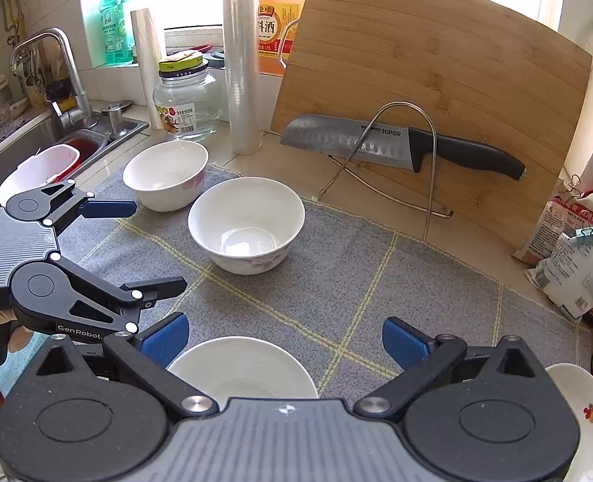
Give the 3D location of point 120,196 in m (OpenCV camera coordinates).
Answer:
(-0.251, -0.065, 0.375)

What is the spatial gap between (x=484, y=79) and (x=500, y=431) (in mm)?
324

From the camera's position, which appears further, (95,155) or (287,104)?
(95,155)

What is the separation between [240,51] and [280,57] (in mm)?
55

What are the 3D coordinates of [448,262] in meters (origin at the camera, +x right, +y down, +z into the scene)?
(0.177, 0.024, 0.318)

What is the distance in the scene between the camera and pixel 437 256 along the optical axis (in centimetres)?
32.3

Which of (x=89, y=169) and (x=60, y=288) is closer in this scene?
(x=60, y=288)

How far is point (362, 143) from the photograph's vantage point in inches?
12.88

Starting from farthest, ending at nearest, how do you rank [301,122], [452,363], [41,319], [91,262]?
[301,122], [91,262], [41,319], [452,363]

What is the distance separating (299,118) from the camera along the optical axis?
36.0cm

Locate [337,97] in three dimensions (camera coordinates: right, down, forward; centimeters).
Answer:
(5.0, -17.1, 33.0)

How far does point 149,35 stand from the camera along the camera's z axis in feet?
1.26

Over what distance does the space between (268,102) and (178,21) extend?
0.44m

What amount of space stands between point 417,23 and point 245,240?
31.4 cm

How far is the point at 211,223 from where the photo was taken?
0.30 m

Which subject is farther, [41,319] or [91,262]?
[91,262]

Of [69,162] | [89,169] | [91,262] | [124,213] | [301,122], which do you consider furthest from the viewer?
[69,162]

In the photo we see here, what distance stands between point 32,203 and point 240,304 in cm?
21.0

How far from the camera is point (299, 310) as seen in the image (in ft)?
0.90

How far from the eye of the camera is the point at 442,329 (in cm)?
26.3

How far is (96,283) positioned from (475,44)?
1.304 ft

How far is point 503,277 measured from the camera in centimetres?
30.6

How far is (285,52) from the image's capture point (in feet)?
1.27
